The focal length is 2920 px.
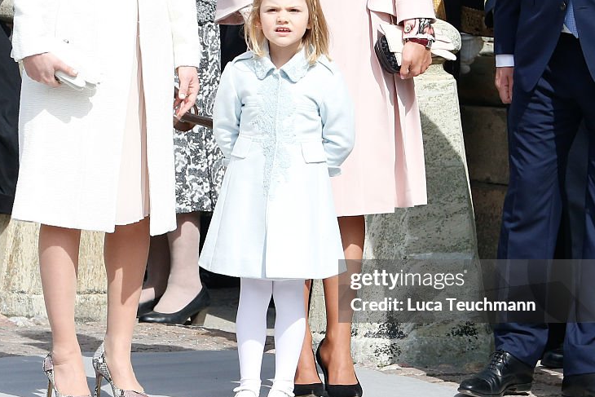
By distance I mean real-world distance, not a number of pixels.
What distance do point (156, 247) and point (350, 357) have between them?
11.2ft

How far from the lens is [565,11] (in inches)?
349

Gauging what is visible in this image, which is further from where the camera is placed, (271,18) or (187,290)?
(187,290)

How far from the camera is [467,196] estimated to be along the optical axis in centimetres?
1056

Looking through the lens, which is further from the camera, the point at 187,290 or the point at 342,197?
the point at 187,290

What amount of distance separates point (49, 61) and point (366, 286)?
2.47m

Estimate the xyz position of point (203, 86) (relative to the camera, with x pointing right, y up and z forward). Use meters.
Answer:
(-0.39, 0.46, 12.08)

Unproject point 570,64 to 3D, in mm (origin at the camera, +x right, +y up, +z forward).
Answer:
(835, 410, 8958)

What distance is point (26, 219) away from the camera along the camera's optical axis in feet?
26.8

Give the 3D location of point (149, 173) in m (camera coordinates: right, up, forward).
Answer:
(-0.43, 0.07, 8.41)

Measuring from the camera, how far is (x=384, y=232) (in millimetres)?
10443

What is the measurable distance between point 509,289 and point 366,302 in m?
0.83

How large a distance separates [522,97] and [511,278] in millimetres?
666

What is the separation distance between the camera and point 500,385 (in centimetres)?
912

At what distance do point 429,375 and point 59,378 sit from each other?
196cm

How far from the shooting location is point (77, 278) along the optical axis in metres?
12.3

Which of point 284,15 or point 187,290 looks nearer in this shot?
point 284,15

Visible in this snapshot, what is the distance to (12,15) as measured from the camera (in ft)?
41.0

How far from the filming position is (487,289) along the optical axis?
10.6 metres

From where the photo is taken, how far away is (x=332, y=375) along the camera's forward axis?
29.6 feet

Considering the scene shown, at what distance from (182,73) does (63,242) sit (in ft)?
2.36
